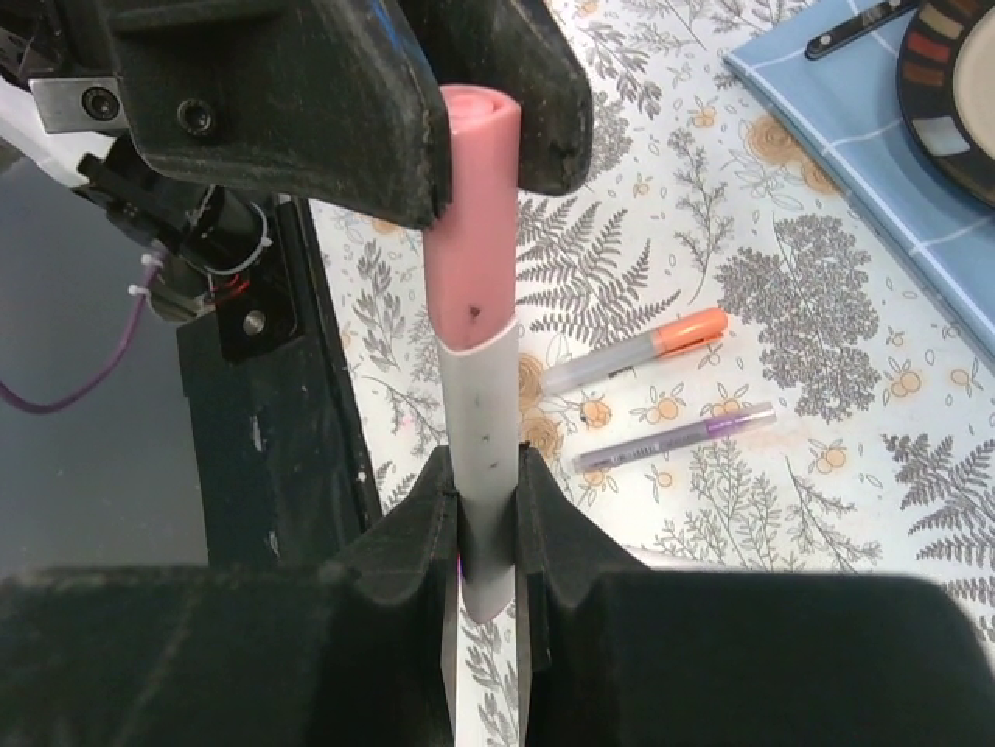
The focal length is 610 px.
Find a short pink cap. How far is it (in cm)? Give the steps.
Location: (471, 241)
Edges: (467, 349), (475, 88)
Apparent span = √((475 - 467)² + (349 - 88)²) = 261 px
Real span ≈ 3.7 cm
Distance from the camera = focal length · real span / apparent span = 610 · 3.7 / 261 = 8.6 cm
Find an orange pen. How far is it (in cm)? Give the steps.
Location: (703, 327)
Edges: (543, 381), (726, 320)
Apparent span = √((726 - 543)² + (381 - 320)²) = 193 px
Real span ≈ 11.4 cm
Distance from the camera = focal length · real span / apparent span = 610 · 11.4 / 193 = 36.0 cm
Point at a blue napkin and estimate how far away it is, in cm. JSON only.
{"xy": [837, 101], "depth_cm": 39.1}
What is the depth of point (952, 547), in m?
0.311
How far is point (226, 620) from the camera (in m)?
0.033
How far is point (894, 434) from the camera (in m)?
0.333
